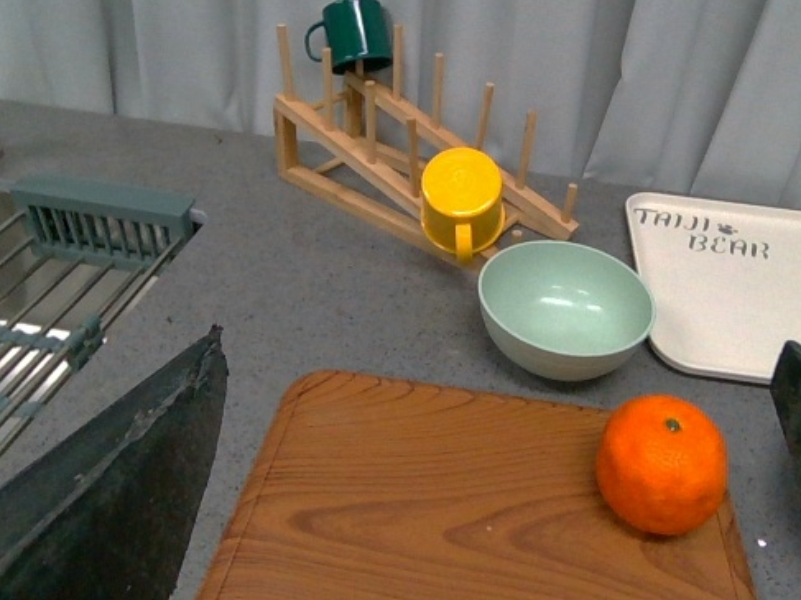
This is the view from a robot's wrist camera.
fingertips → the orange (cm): 30.2
